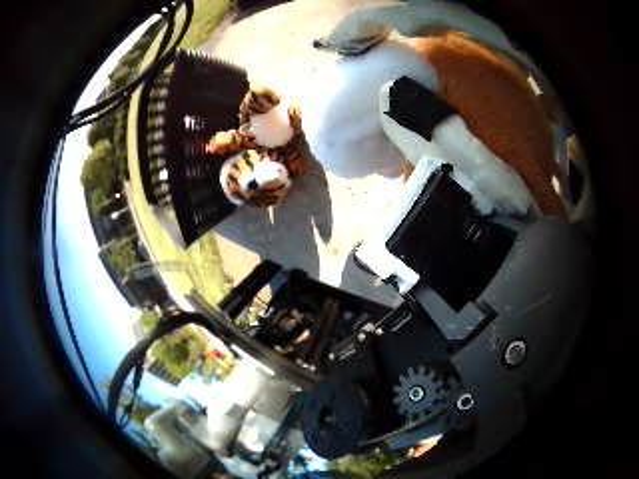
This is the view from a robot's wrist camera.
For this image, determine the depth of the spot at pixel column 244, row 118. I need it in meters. Somewhere near 0.14 m.
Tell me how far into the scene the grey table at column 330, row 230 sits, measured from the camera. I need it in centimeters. 25 cm.
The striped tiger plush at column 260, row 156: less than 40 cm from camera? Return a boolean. True
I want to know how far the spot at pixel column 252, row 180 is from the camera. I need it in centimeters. 17 cm or so.
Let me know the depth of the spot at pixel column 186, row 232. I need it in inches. It's about 8 in away.
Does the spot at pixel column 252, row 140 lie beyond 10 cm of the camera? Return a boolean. True
